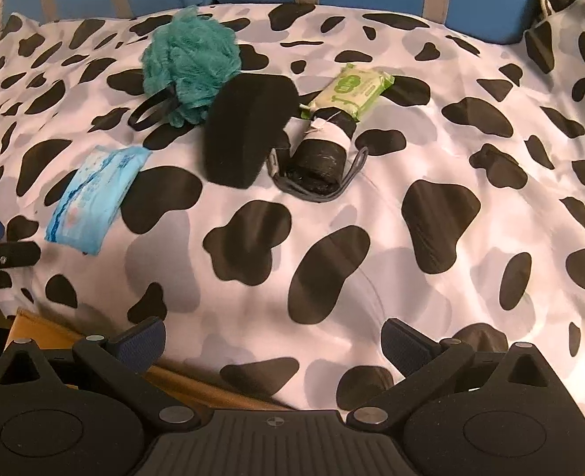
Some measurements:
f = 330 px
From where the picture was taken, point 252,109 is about 24.8 centimetres away.
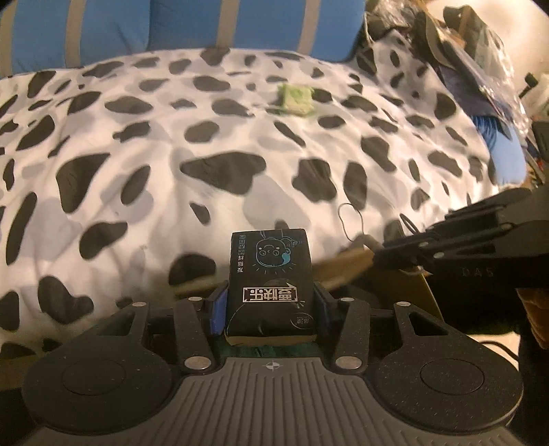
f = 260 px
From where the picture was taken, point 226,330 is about 12.1 centimetres away.
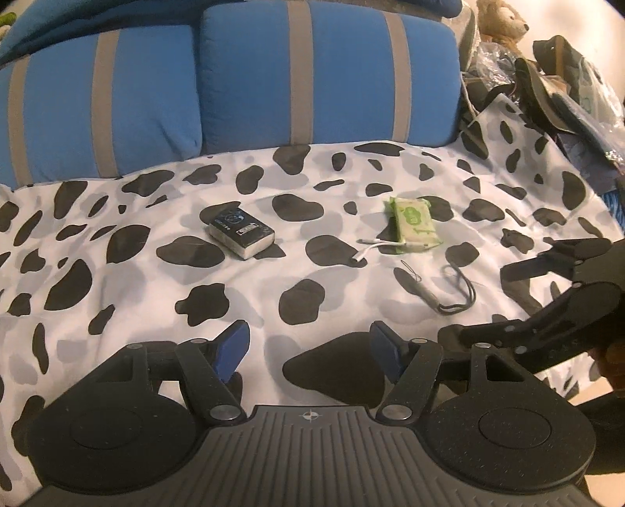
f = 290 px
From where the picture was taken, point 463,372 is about 7.9 centimetres away.
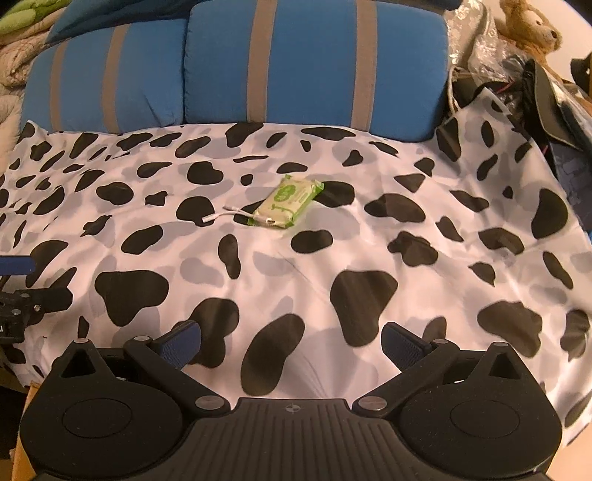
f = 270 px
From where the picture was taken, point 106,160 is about 50.0 centimetres away.
